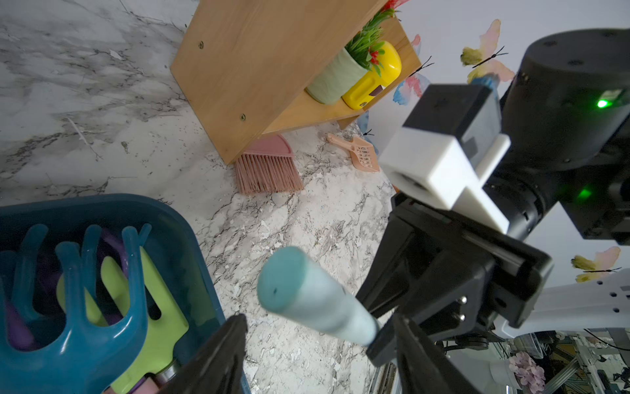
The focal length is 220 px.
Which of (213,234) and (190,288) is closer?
(190,288)

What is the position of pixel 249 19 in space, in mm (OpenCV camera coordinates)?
(-72, -179, 234)

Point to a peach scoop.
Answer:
(361,155)

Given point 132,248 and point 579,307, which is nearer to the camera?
point 132,248

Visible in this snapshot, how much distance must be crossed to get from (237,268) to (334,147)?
1.167 ft

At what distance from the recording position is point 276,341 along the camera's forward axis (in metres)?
0.281

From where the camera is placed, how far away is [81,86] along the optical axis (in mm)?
237

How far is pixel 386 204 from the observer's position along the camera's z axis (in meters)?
0.614

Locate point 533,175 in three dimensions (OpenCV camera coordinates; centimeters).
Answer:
(13.5, -1.5, 13.9)

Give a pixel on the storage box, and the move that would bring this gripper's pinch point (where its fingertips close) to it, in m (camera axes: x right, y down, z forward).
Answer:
(102, 201), offset (-0.162, -0.050, 0.070)

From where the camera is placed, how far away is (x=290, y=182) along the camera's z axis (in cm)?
38.1

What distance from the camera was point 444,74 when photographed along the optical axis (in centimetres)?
55.5

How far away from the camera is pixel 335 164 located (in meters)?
0.511

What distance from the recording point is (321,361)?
0.313m

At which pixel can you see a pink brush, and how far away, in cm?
(267, 166), 36.1 cm

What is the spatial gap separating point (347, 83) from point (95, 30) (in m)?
0.337

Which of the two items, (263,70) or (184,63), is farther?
(184,63)

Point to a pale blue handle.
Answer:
[313, 299]

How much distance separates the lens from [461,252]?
126mm

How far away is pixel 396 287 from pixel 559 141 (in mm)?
116

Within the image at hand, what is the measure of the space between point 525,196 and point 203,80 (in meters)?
0.349
